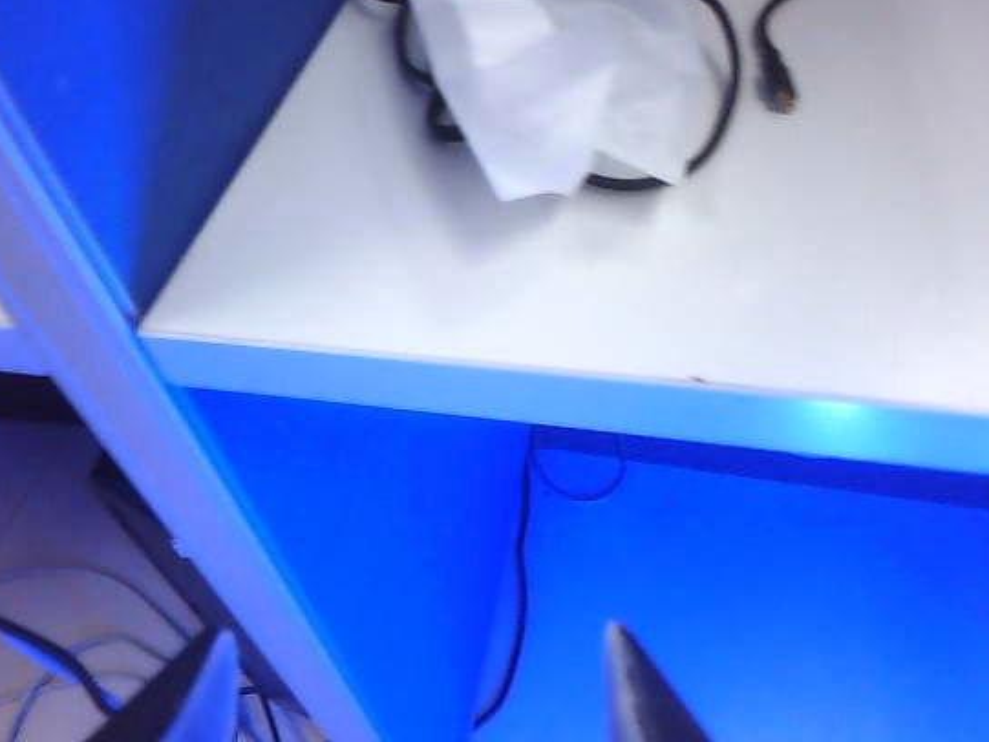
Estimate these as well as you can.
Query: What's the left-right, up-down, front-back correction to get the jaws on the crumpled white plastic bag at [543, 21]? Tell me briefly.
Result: Should be 0.02 metres to the right, 0.02 metres up and 0.26 metres forward.
